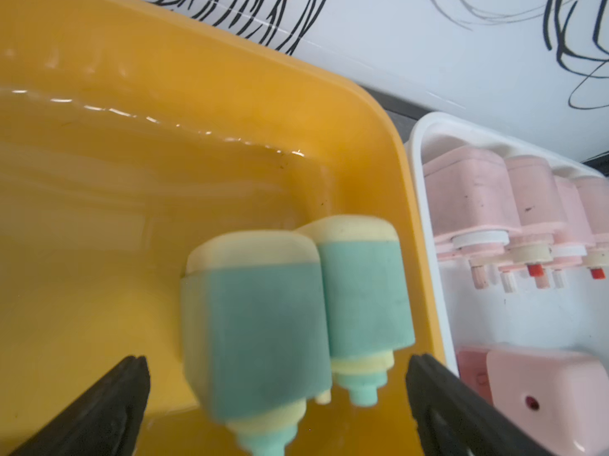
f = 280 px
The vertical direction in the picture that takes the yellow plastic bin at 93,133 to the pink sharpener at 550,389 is down.
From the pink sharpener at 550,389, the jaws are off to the left as seen in the photo.
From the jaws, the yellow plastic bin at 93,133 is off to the left as seen in the photo.
